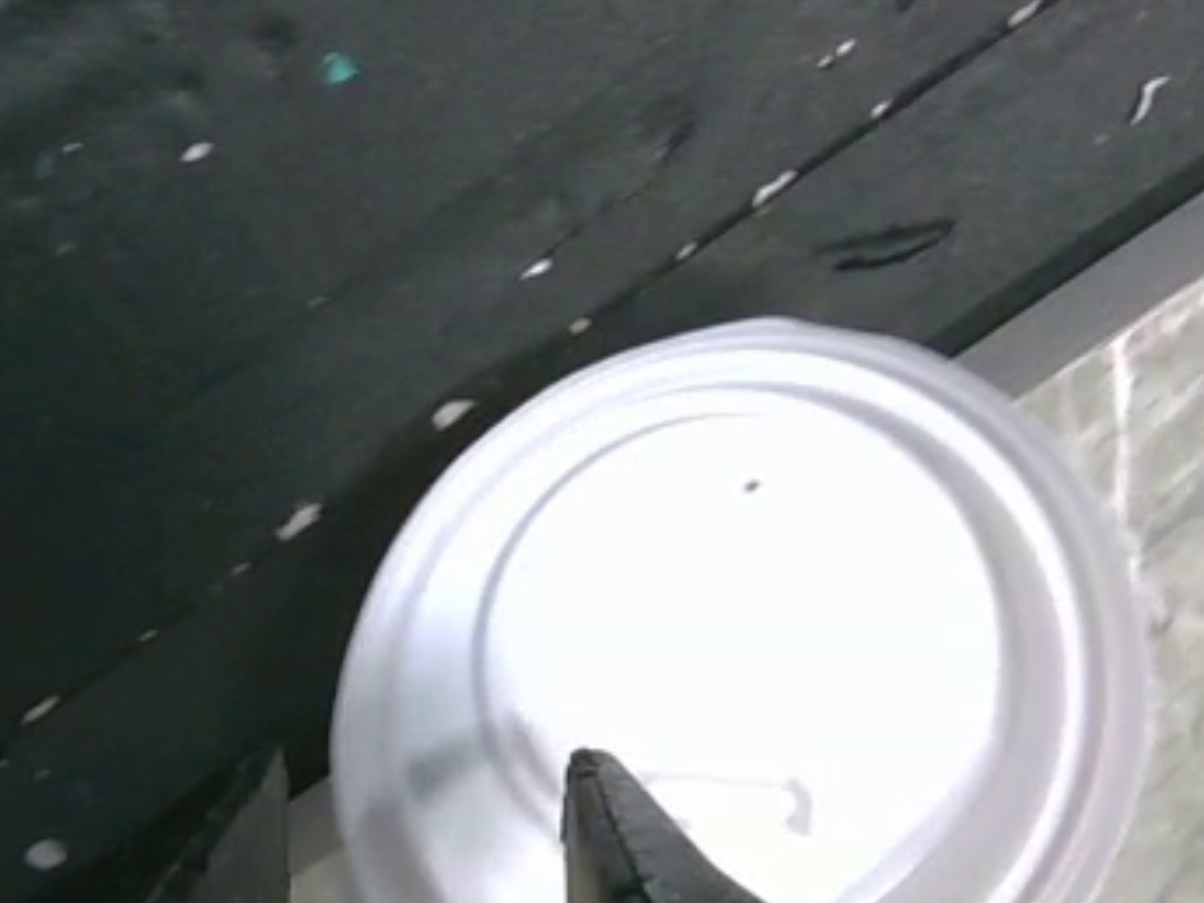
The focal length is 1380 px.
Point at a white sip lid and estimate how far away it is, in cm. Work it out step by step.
Pixel: (775, 561)
Edge pixels: (335, 757), (1143, 626)
Apparent size = √((1143 - 335)² + (757 - 626)²) = 819 px
Physical size ≈ 9.5 cm
Depth = focal length · physical size / apparent size = 1380 · 9.5 / 819 = 16.0 cm
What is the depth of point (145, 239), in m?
0.137
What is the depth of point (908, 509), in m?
0.158
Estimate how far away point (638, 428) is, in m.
0.148
